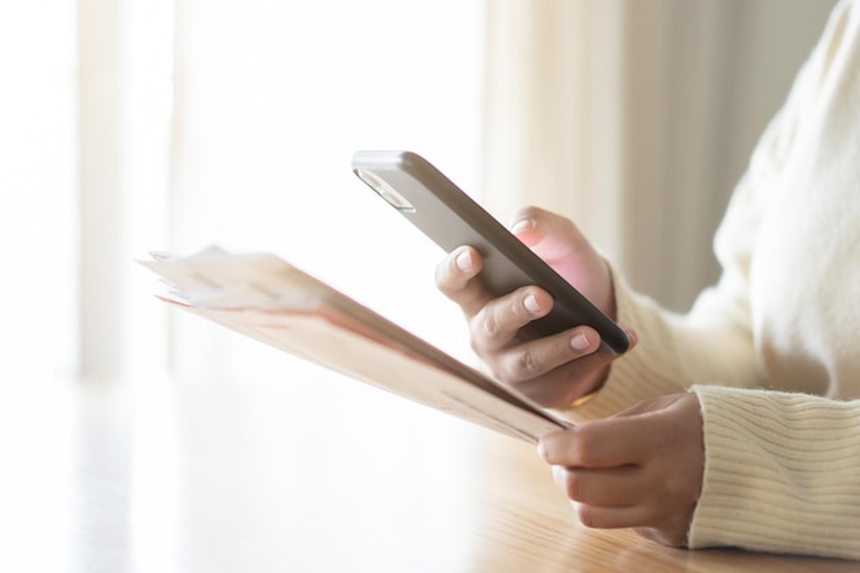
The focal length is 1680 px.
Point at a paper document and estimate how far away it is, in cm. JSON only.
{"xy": [342, 334], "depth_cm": 65.4}
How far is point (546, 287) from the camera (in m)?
0.793
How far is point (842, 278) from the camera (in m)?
1.020
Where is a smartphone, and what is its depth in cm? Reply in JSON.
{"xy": [484, 237], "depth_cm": 77.4}
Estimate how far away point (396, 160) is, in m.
0.725
